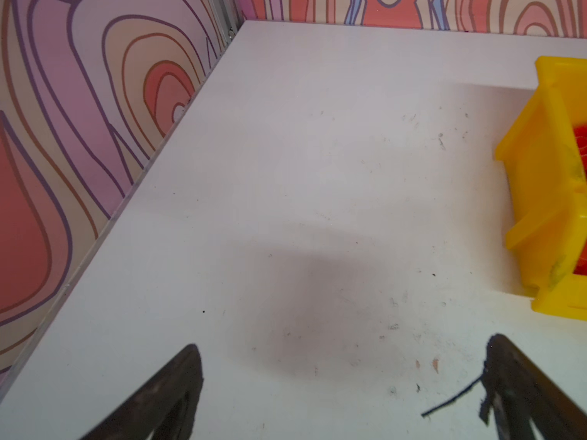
The separation between the fingertips and the yellow container at [586, 91] measures 11.5 inches.
